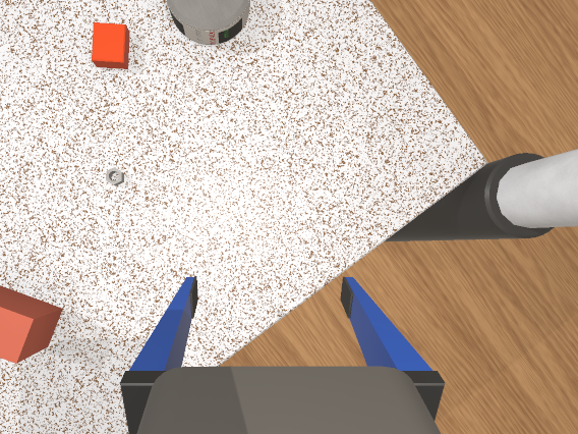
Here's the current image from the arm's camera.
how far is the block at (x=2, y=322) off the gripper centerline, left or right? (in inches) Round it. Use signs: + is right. -9
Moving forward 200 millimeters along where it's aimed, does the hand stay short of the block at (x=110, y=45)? yep
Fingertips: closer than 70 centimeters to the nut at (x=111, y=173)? yep
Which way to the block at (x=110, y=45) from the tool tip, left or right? left
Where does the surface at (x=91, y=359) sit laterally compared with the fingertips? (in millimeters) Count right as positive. -178
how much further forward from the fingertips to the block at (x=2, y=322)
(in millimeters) 124
